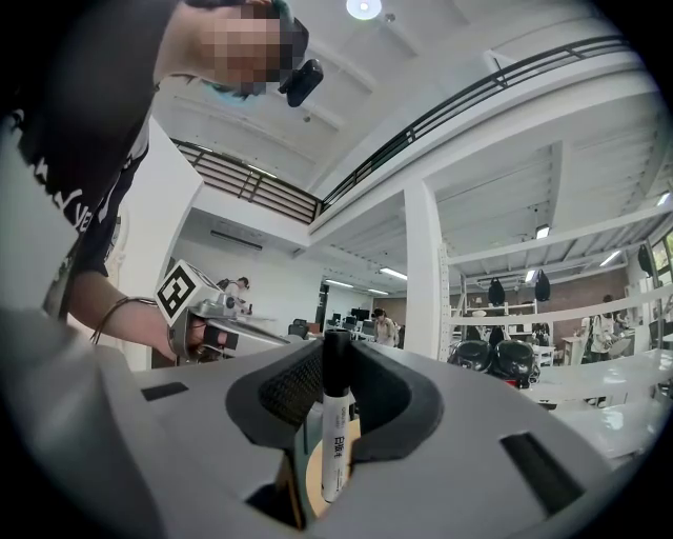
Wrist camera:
How far does the camera sit from the black cap at 335,364? (Unit: centimeters) Roughly is fine. Answer in JSON.
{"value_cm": 10}
Depth of point 268,313 from the viewer? (Unit: centimeters) Roughly is fine. Answer in JSON.
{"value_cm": 388}
Which is further into the scene, point 452,166 or point 473,304? Answer in JSON.
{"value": "point 473,304"}
i need the depth for point 399,160
(Unit: centimeters) Roughly is fine. Answer in JSON.
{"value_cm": 149}
Can you tell how far point 329,299 is from the camera? (Unit: centimeters) Roughly is fine. Answer in JSON.
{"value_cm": 520}
Range to point 263,132? (Unit: centimeters) Roughly is fine. Answer in JSON.
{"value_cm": 391}
